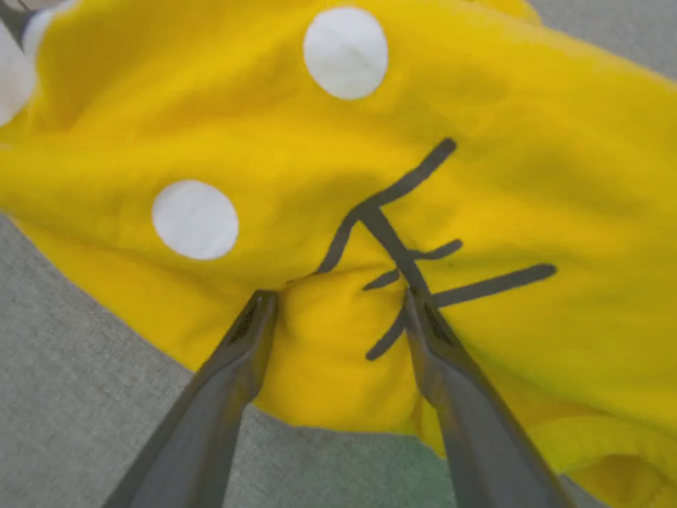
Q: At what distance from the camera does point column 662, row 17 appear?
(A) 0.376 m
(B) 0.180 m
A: (B) 0.180 m
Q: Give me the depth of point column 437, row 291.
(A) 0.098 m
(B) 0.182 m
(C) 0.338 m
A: (A) 0.098 m
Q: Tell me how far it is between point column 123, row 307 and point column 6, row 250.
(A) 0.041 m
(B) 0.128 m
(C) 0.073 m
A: (A) 0.041 m
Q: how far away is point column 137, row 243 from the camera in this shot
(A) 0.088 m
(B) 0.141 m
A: (A) 0.088 m
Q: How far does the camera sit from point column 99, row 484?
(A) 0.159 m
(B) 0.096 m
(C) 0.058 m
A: (B) 0.096 m
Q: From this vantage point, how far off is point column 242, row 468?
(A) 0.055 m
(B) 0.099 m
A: (B) 0.099 m
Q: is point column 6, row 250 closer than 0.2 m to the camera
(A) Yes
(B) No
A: (A) Yes
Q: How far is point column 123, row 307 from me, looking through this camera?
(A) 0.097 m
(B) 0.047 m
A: (A) 0.097 m
